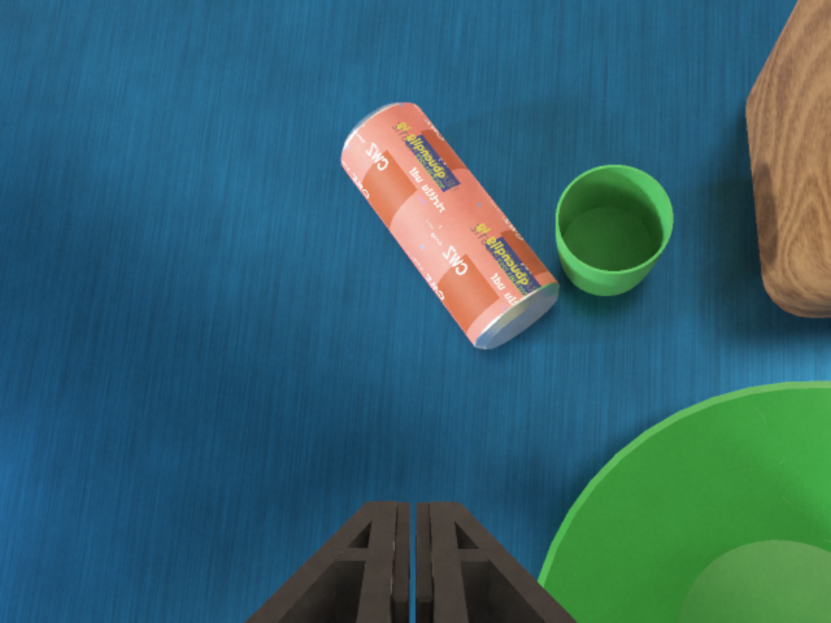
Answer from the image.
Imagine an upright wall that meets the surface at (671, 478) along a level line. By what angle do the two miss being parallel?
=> 44°
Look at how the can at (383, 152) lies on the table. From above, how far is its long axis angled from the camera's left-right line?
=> 55°
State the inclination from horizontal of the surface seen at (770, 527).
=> 44°
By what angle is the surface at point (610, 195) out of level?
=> 87°
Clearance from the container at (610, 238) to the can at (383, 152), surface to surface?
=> 8 millimetres
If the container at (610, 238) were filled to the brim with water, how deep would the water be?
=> 52 millimetres
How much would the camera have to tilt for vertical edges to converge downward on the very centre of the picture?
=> 15°
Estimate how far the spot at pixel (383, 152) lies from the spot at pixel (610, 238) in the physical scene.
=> 130 millimetres
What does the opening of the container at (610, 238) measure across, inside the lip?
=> 51 millimetres
